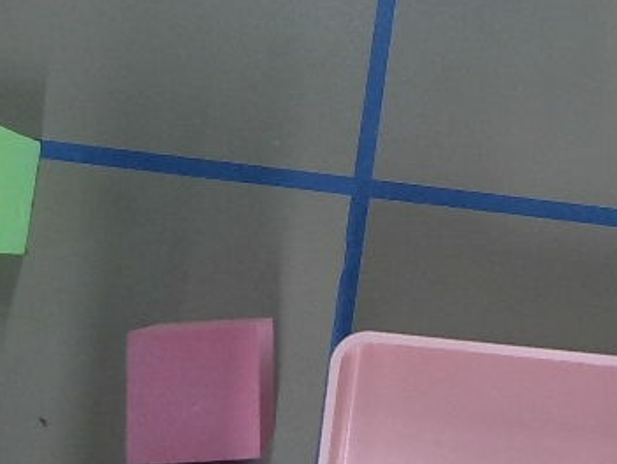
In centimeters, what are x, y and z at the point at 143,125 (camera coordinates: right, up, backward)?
(-8.9, 5.8, -45.0)

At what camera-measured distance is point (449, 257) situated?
0.44 meters

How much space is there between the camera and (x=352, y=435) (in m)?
0.44

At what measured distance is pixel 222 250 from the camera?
1.461 ft

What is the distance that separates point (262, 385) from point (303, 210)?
0.10m

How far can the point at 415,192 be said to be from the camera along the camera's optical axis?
439 mm

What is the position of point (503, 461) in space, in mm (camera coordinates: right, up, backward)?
(103, -121, -431)

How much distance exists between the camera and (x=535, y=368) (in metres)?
0.43

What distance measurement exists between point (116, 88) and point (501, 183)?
8.52 inches

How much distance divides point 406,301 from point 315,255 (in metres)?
0.06

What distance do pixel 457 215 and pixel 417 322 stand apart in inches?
2.43

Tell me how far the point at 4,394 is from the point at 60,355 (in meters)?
0.03

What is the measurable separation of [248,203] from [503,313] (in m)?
0.15

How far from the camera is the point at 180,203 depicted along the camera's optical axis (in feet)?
1.47

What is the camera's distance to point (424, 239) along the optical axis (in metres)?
0.44

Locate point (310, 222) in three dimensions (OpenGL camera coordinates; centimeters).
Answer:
(0.1, 0.5, -44.3)

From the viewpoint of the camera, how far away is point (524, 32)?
437 millimetres

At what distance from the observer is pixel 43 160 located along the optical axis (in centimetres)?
45.3
